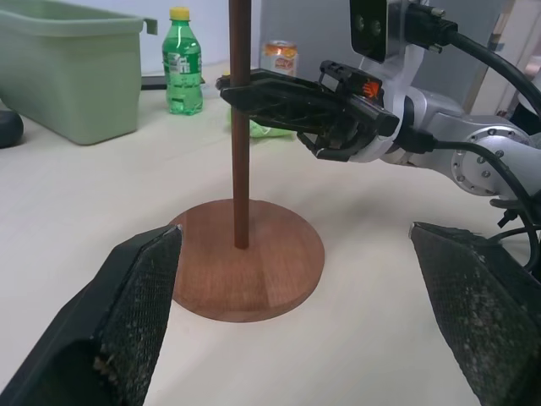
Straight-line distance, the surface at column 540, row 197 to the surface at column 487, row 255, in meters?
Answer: about 0.233m
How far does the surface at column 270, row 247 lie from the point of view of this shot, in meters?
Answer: about 0.292m
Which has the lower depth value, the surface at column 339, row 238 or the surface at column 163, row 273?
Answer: the surface at column 163, row 273
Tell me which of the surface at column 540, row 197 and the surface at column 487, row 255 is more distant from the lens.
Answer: the surface at column 540, row 197
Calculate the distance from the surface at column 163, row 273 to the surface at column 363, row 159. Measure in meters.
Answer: about 0.205m
